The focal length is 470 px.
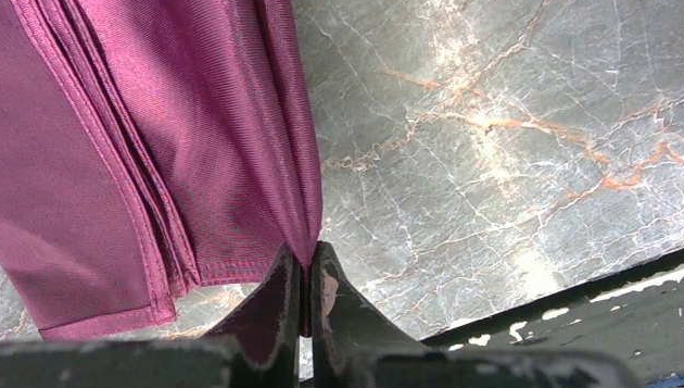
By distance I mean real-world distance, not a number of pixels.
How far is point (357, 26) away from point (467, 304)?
0.411 feet

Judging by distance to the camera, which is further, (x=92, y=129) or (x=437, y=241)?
(x=437, y=241)

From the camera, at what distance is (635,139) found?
0.587ft

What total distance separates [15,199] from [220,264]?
0.081m

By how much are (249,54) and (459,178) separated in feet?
0.306

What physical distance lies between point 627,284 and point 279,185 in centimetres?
16.0

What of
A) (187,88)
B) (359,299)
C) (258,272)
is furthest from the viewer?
(258,272)

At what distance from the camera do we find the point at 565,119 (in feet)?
0.573

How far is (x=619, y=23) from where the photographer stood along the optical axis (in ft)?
0.531

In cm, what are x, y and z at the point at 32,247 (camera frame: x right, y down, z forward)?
(-12.2, 2.1, 17.7)

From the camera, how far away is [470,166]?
0.181 metres

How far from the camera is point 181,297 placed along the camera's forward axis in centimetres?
20.2

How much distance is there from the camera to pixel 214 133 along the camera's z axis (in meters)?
0.161

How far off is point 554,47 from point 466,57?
3.0cm

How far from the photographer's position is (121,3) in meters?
0.147

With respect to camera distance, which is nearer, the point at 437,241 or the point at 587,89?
the point at 587,89

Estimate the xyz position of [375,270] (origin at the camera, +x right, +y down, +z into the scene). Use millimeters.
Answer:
(14, 32, 199)

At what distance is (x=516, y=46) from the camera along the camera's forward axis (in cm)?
16.4

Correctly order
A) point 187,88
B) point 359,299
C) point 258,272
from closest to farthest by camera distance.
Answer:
point 359,299 → point 187,88 → point 258,272

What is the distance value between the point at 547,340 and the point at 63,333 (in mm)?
210

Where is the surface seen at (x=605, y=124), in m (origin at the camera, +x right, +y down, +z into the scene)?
(0.096, -0.025, 0.176)

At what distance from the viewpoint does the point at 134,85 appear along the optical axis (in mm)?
158
